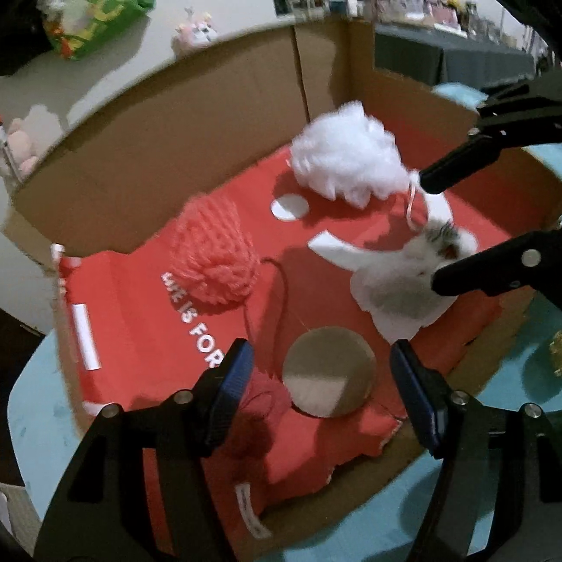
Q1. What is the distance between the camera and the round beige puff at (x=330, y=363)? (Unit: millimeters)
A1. 148

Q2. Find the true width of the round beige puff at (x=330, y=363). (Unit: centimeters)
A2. 5.3

